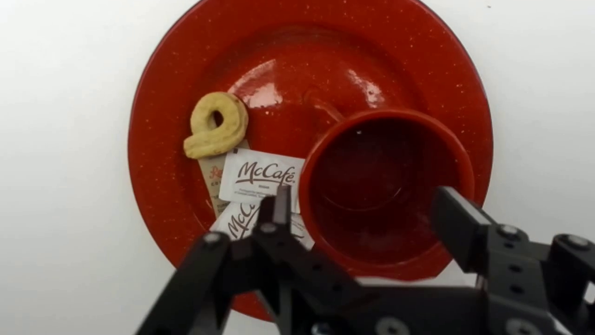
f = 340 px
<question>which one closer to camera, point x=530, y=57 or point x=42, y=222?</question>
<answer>point x=530, y=57</answer>
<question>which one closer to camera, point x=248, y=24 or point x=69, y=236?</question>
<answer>point x=248, y=24</answer>
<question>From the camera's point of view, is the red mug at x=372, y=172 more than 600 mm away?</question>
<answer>no</answer>
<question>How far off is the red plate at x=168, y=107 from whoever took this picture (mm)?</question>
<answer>258 mm</answer>
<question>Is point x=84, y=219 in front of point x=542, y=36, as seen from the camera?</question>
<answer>no</answer>
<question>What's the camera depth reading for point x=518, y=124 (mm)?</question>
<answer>253 mm</answer>
